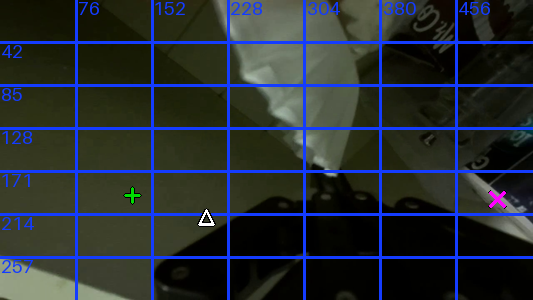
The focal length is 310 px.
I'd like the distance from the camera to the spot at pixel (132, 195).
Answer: 0.161 meters
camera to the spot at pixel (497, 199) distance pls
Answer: 0.215 meters
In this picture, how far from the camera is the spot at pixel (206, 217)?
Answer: 0.192 meters
